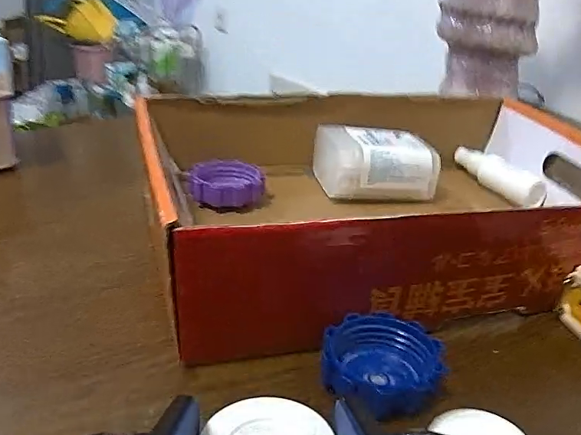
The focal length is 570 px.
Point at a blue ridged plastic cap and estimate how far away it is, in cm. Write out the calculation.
Position in the image: (384, 364)
Edge pixels: (325, 332), (437, 393)
Span in pixels = √((437 − 325)² + (393 − 332)²) = 128 px
Actual span ≈ 5.4 cm
Depth = focal length × actual span / span in pixels = 570 × 5.4 / 128 = 24.0 cm
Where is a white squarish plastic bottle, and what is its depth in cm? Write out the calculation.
Position in the image: (376, 161)
Edge pixels: (312, 162), (440, 168)
Span in pixels = √((440 − 312)² + (168 − 162)²) = 128 px
Actual span ≈ 9.7 cm
Depth = focal length × actual span / span in pixels = 570 × 9.7 / 128 = 43.2 cm
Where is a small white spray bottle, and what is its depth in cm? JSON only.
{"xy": [499, 175], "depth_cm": 43.8}
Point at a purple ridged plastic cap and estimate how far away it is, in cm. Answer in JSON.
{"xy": [228, 184], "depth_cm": 38.8}
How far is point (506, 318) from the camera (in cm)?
29.7
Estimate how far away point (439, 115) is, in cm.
47.0
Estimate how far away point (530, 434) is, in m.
0.221
